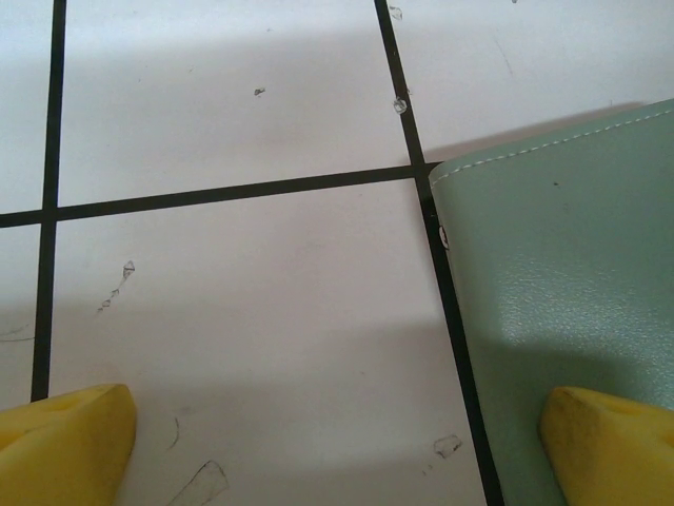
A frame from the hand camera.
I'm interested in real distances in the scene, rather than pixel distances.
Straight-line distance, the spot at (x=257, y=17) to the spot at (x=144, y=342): 10.2 cm.
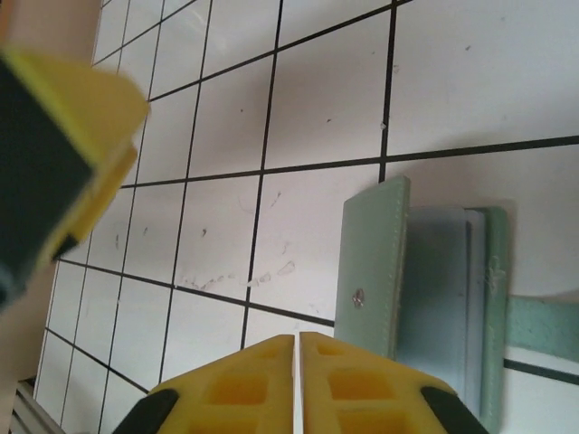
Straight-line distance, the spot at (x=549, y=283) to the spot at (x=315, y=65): 19.6 cm.
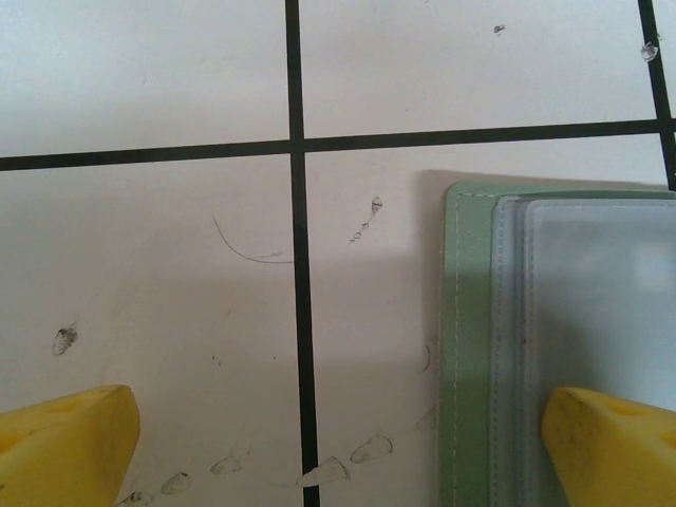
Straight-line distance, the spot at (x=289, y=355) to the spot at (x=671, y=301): 9.1 cm.
